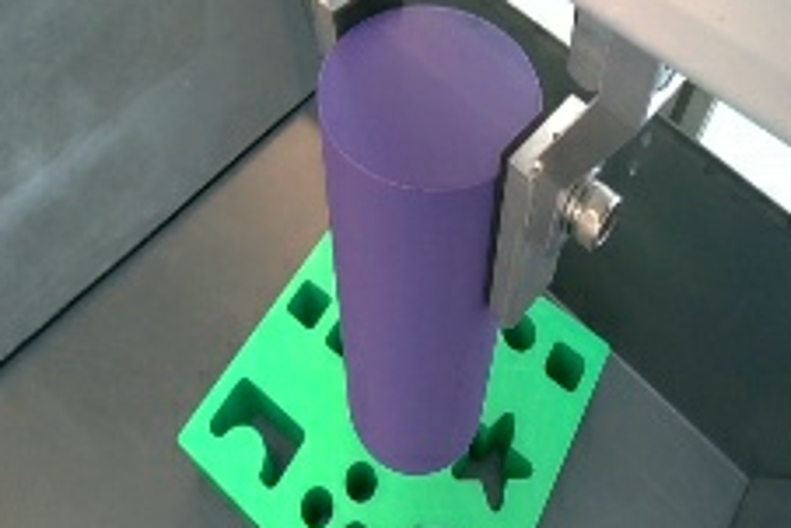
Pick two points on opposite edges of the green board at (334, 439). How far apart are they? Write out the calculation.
True size ≈ 23.5 cm
Endpoints: (215, 389), (534, 524)
Size in the image = √((534 − 215)² + (524 − 389)²) = 346 px
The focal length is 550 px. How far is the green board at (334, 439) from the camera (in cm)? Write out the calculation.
Distance = focal length × true size ÷ size in the image = 550 × 23.5 ÷ 346 = 37.4 cm
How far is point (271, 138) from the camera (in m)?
0.563
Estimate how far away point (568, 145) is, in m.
0.105
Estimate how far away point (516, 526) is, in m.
0.362
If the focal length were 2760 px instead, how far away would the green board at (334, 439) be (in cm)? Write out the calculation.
Distance = focal length × true size ÷ size in the image = 2760 × 23.5 ÷ 346 = 187.5 cm
